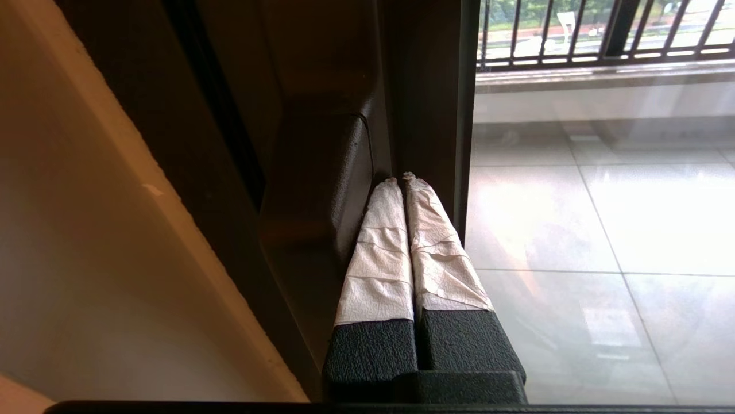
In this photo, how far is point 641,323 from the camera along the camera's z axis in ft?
3.890

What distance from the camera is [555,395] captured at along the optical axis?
1034mm

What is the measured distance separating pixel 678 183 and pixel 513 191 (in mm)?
704

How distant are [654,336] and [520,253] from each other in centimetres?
46.9

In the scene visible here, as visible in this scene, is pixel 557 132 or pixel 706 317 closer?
pixel 706 317

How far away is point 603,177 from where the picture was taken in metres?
1.655

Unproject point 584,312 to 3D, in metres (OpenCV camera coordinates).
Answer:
(0.719, 0.325, 1.221)

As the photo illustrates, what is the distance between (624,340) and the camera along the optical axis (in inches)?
45.20

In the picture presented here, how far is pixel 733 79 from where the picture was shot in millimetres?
1772

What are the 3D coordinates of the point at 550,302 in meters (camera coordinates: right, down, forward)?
(0.620, 0.300, 1.254)

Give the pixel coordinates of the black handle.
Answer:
(321,190)

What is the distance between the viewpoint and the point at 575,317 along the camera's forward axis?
121.1 cm

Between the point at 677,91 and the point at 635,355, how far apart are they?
1403 mm

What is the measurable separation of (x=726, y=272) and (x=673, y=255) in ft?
0.506

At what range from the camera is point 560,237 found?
144.8 centimetres

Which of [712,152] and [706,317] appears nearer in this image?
[706,317]

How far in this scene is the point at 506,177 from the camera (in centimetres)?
171.3
